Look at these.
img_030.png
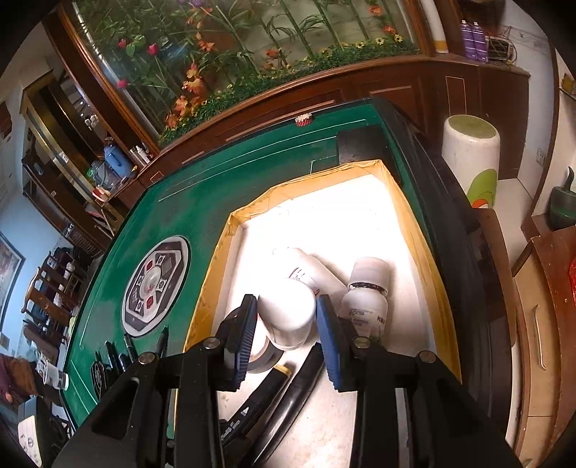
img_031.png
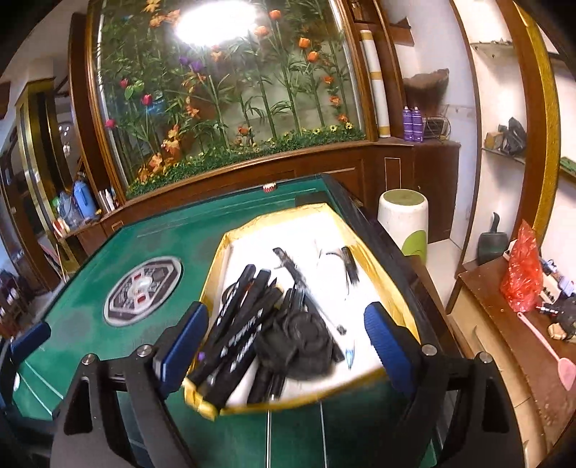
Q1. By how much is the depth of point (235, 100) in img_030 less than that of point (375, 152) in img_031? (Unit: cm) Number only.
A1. 15.7

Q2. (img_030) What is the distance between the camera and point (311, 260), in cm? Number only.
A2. 17.8

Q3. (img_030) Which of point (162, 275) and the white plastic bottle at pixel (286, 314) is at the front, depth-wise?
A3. white plastic bottle at pixel (286, 314)

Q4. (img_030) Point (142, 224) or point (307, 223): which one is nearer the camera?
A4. point (307, 223)

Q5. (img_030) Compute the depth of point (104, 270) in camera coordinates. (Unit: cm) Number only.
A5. 48.0

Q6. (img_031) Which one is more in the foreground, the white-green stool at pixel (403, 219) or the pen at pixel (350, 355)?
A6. pen

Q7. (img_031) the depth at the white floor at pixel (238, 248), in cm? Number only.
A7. 37.7

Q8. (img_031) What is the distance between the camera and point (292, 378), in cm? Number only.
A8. 16.8

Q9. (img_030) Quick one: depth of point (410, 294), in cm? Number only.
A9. 14.5

